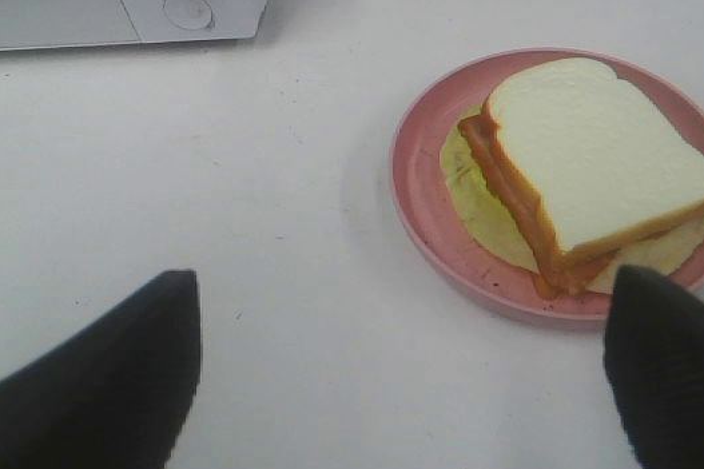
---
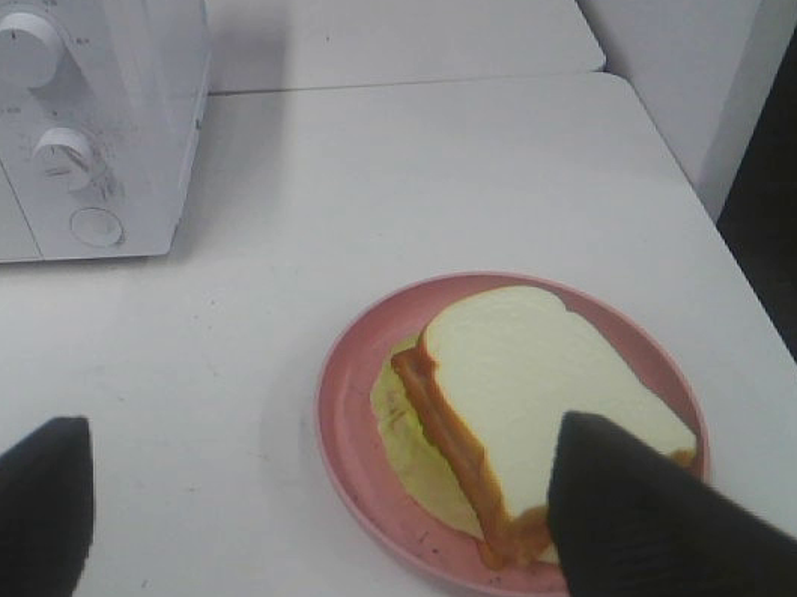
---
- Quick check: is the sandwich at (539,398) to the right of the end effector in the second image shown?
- yes
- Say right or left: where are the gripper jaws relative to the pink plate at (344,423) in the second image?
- left
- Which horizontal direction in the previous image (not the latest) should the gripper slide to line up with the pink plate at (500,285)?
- right
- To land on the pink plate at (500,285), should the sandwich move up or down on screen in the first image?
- down
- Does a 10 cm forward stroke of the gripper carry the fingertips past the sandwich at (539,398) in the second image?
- no
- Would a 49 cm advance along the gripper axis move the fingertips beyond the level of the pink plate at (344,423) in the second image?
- yes
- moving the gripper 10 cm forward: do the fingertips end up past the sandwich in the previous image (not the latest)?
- no
